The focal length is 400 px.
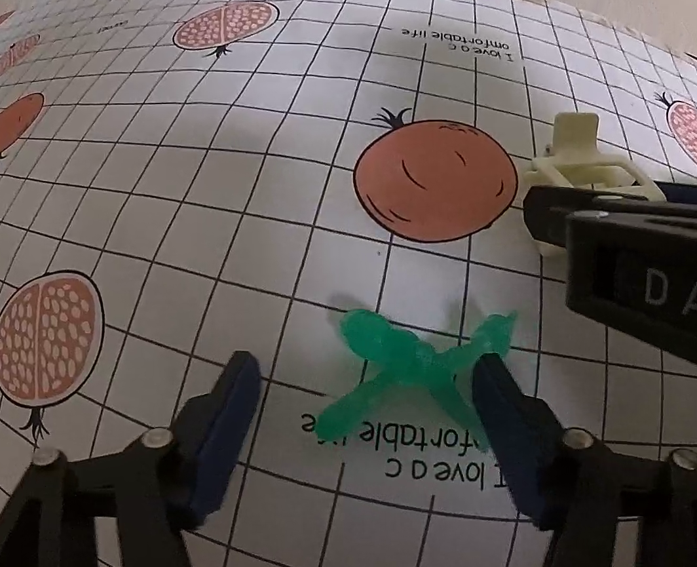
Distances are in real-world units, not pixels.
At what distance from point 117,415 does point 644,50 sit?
0.39 m

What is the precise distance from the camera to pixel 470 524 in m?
0.10

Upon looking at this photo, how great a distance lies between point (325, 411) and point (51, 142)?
21.4 centimetres

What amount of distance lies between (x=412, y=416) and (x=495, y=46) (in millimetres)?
209

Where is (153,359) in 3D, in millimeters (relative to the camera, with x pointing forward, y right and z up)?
(129, -69, -28)

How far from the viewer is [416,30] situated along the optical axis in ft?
0.67

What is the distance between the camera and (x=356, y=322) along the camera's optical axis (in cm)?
13.1

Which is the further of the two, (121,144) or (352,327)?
(121,144)

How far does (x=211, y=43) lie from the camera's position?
8.05 inches

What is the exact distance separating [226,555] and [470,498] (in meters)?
0.08

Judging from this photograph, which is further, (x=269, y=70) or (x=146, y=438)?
(x=269, y=70)

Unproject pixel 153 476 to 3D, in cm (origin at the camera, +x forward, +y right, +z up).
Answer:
(6.6, -3.8, -3.8)

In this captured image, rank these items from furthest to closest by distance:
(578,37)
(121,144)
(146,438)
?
1. (578,37)
2. (121,144)
3. (146,438)

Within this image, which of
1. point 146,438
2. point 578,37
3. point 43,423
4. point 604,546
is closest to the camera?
point 604,546

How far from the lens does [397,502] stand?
110 mm

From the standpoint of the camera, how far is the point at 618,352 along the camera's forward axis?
0.409 ft

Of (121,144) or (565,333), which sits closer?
(565,333)

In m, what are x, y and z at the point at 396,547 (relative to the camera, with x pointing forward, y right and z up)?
(0.104, 0.014, -0.081)

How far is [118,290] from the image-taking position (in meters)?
0.14

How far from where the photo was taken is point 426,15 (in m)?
0.21

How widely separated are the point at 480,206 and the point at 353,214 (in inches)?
1.99

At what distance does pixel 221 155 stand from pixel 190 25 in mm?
139

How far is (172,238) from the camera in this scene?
148 mm
